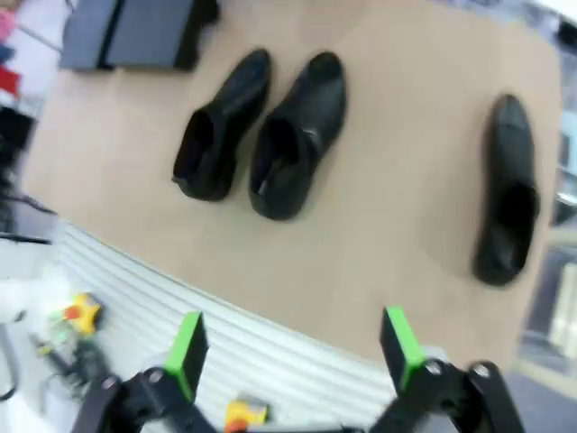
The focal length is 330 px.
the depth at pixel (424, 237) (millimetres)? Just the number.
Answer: 424
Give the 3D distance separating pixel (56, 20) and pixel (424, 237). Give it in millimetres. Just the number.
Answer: 3994
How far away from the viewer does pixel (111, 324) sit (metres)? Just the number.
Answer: 0.725
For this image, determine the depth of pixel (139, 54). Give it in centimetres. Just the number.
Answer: 53.3
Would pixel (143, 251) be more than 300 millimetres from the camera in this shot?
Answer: Yep.
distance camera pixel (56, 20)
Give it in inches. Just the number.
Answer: 94.2
